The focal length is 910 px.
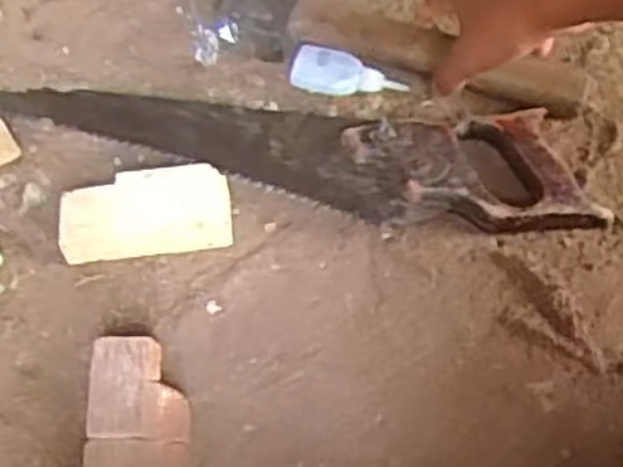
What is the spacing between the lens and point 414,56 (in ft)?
2.093

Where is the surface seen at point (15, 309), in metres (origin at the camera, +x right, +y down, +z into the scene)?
(-0.180, 0.046, 0.557)

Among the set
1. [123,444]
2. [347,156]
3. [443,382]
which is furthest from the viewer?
[347,156]

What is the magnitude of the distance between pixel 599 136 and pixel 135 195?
32.7 cm

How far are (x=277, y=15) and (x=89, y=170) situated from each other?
0.550ft

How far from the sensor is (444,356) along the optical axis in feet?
1.792

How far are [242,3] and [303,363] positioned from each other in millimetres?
261

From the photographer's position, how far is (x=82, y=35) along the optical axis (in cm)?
64.0

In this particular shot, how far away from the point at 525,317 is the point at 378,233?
10.6 centimetres

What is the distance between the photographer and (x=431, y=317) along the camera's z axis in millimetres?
562

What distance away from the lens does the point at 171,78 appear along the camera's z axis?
2.102ft

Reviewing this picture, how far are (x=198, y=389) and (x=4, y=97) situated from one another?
0.801 ft

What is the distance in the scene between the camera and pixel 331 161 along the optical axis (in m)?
0.600

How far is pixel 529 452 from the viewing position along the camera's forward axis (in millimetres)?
511

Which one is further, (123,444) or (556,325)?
(556,325)

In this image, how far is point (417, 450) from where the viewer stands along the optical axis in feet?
1.677

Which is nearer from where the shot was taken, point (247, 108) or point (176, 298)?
point (176, 298)

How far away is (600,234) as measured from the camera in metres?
0.590

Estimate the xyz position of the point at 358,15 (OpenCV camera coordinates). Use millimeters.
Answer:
(34, -159, 662)

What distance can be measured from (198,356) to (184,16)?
25.5 centimetres

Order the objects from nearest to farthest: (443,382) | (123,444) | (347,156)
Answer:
(123,444)
(443,382)
(347,156)

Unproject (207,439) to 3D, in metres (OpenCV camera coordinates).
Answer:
(-0.059, 0.117, 0.518)

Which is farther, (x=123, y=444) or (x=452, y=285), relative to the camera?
(x=452, y=285)
